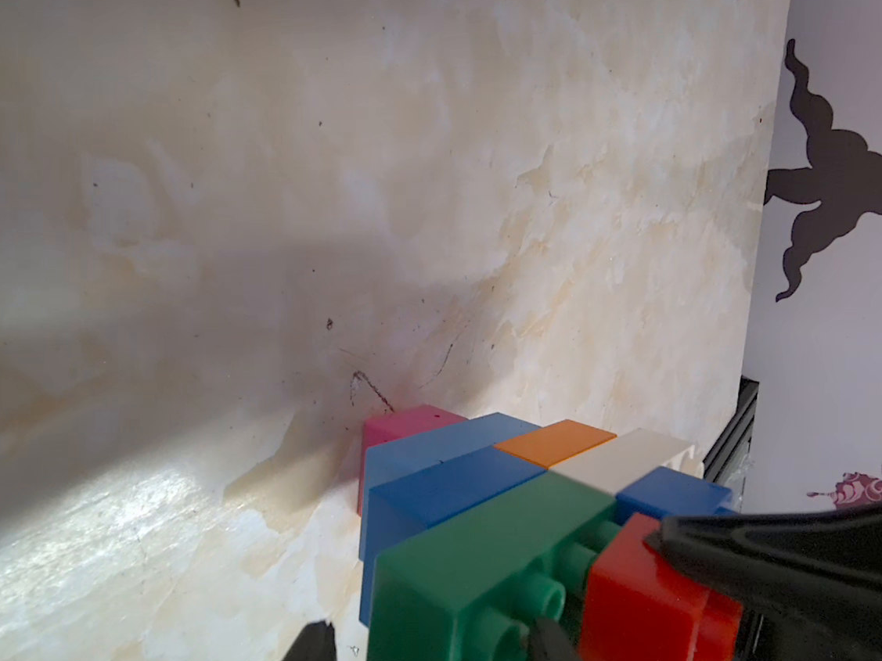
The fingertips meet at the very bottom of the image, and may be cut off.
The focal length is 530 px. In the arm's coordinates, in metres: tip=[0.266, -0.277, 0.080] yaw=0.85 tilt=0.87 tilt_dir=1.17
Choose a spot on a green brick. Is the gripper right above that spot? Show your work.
Green brick: pixel (448, 557)
Where the gripper would land: (423, 655)
Gap right in the picture ≈ 0.005 m
Gap up in the picture ≈ 0.017 m
Picture right, in the arm's axes = (cos(yaw), sin(yaw)) = (cos(0.85), sin(0.85)) = (0.660, 0.751)
Picture up, in the arm's axes = (-sin(yaw), cos(yaw)) = (-0.751, 0.660)
Move = gap right * picture right + gap up * picture up = 0.005 * (0.660, 0.751) + 0.017 * (-0.751, 0.660) = (-0.009, 0.015) m
New position = tip + move = (0.266, -0.277) + (-0.009, 0.015) = (0.257, -0.262) m
Length of the move = sqrt((-0.009)^2 + 0.015^2) = 0.017 m
Lined up (within 0.02 m)? 0.017 < 0.02, so yes
